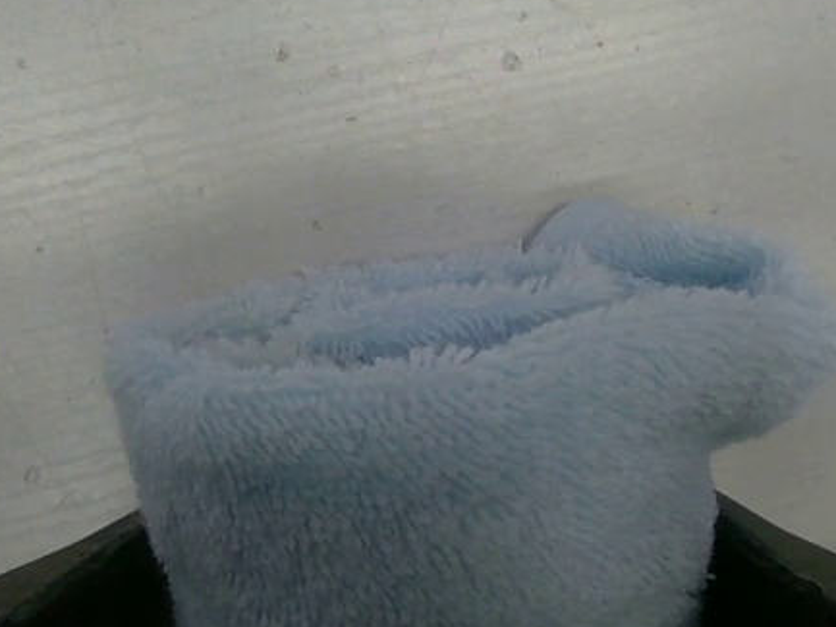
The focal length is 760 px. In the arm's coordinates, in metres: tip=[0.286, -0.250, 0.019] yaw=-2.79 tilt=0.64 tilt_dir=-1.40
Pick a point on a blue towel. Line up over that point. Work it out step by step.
Blue towel: at (423, 473)
Going straight down, the gripper lands at: (440, 487)
Error right in the picture: about -0.007 m
Error up in the picture: about 0.026 m
Picture right, in the arm's axes = (cos(yaw), sin(yaw)) = (cos(-2.79), sin(-2.79)) = (-0.939, -0.344)
Picture up, in the arm's axes = (-sin(yaw), cos(yaw)) = (0.344, -0.939)
Move = error right * picture right + error up * picture up = -0.007 * (-0.939, -0.344) + 0.026 * (0.344, -0.939) = (0.016, -0.022) m
New position = tip + move = (0.286, -0.250) + (0.016, -0.022) = (0.302, -0.272) m
Length of the move = sqrt(0.016^2 + (-0.022)^2) = 0.027 m
Lined up before moving (within 0.02 m)? 0.027 >= 0.02, so no
